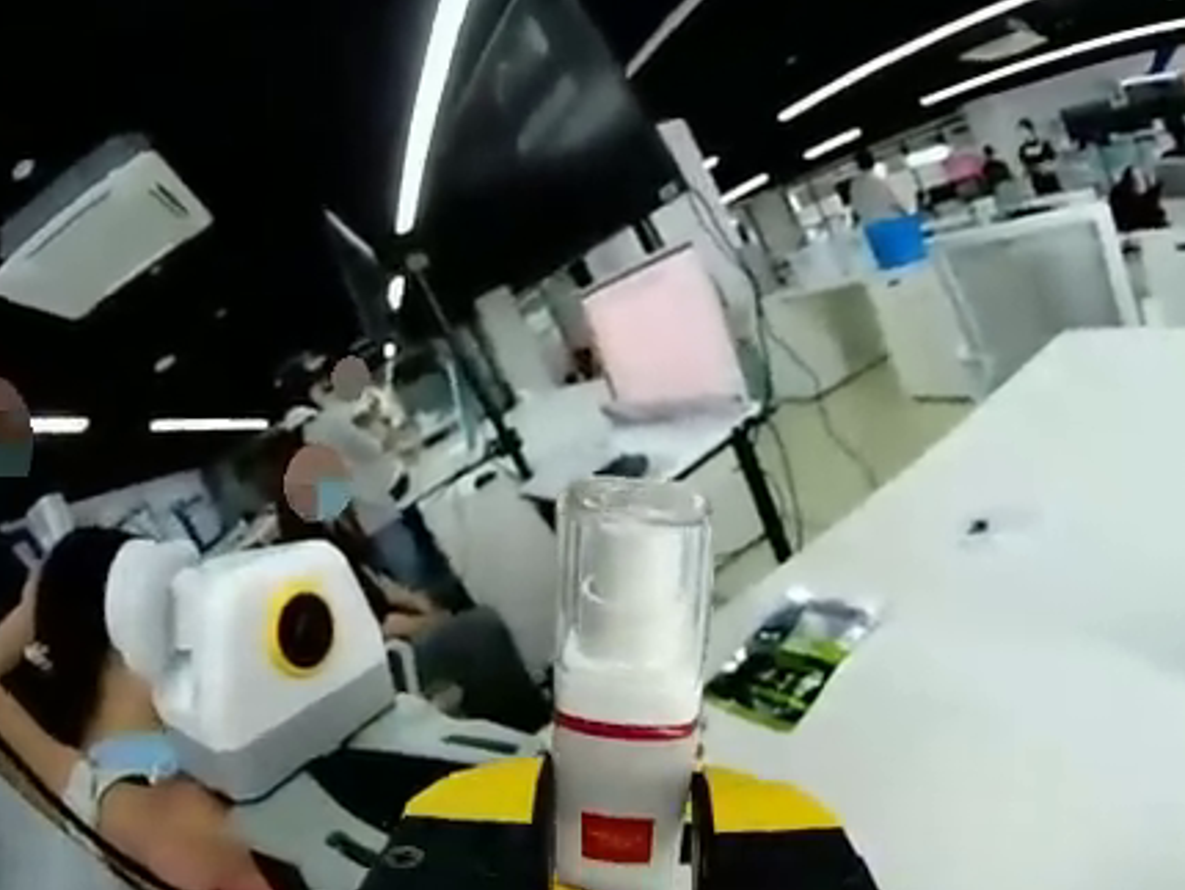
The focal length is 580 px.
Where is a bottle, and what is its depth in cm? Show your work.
Pixel: (632, 607)
Edges: (553, 695), (702, 700)
Span in the image = √((702 - 553)² + (700 - 695)²) = 149 px
Real span ≈ 2.7 cm
Depth = focal length × real span / span in the image = 580 × 2.7 / 149 = 10.5 cm
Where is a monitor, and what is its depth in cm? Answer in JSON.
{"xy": [555, 161], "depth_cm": 68.4}
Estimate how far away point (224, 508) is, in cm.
426.6
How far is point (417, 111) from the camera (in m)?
2.386
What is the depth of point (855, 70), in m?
3.887
